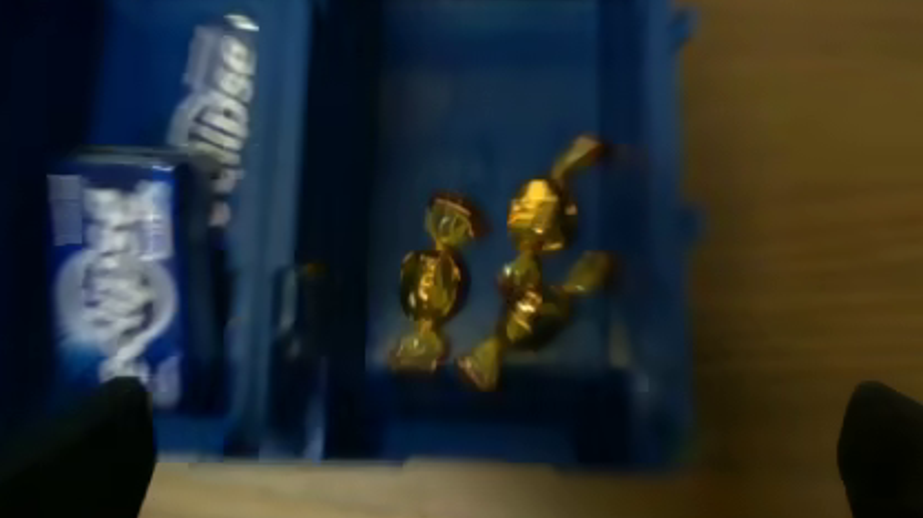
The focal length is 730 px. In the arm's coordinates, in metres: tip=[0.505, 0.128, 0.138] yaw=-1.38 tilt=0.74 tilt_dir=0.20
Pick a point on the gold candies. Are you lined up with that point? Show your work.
Gold candies: at (534, 308)
Going straight down, the gripper lands at: (506, 356)
Error right in the picture: about 0.009 m
Error up in the picture: about 0.016 m
Picture right, in the arm's axes = (cos(yaw), sin(yaw)) = (cos(-1.38), sin(-1.38)) = (0.190, -0.982)
Picture up, in the arm's axes = (-sin(yaw), cos(yaw)) = (0.982, 0.190)
Move = error right * picture right + error up * picture up = 0.009 * (0.190, -0.982) + 0.016 * (0.982, 0.190) = (0.017, -0.006) m
New position = tip + move = (0.505, 0.128) + (0.017, -0.006) = (0.522, 0.122) m
Length of the move = sqrt(0.017^2 + (-0.006)^2) = 0.018 m
Lined up (within 0.02 m)? 0.018 < 0.02, so yes
